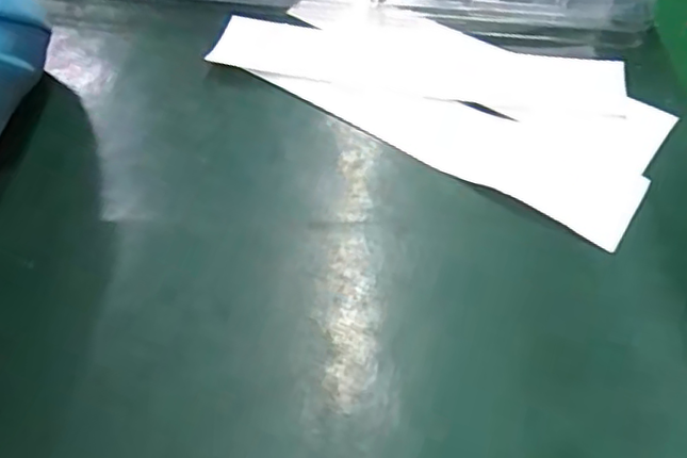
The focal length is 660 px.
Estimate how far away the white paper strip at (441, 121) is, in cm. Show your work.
Edge pixels: (227, 21), (635, 215)
Physical size: about 23.0 cm
Size in pixels = sqrt((635 - 227)^2 + (215 - 21)^2) = 452 px
Distance from the camera = focal length * physical size / size in pixels = 660 * 23.0 / 452 = 33.6 cm
